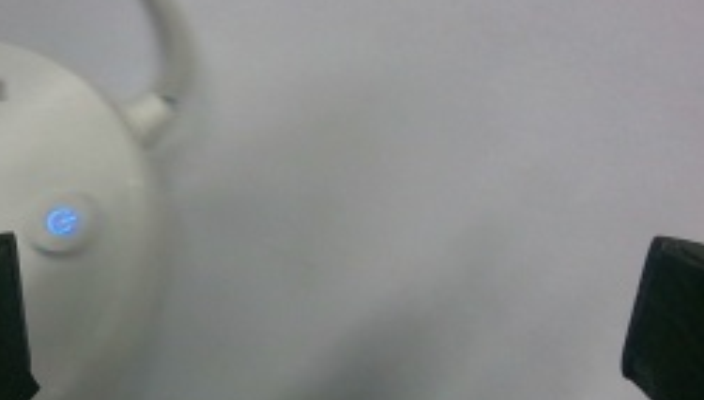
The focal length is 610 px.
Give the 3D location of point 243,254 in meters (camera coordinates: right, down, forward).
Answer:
(-0.030, 0.015, 0.166)

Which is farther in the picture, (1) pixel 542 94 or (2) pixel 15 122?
(1) pixel 542 94

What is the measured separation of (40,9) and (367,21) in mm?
110

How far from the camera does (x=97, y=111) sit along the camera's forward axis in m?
0.149

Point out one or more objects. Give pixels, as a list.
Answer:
- white cable [170,35]

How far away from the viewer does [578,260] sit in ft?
0.581

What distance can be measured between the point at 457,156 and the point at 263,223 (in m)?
0.062

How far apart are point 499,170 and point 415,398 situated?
0.072 meters

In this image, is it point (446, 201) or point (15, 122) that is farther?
point (446, 201)

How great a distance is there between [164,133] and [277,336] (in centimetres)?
7.1

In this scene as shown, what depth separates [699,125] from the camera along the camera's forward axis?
8.00 inches

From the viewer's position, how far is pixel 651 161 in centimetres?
19.5

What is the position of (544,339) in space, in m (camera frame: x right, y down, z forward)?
(0.049, 0.037, 0.165)

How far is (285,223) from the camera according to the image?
0.172m

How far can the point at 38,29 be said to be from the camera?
0.194 m

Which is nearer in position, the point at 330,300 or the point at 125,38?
the point at 330,300

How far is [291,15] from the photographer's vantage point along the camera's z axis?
20.7cm

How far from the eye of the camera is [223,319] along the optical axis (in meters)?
0.157
